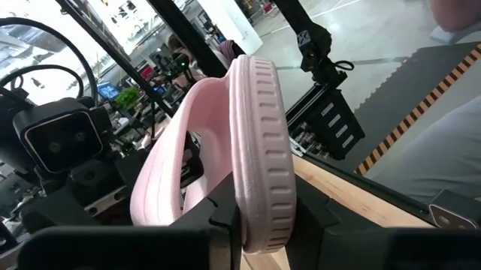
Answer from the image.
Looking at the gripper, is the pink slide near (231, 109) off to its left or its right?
Left.

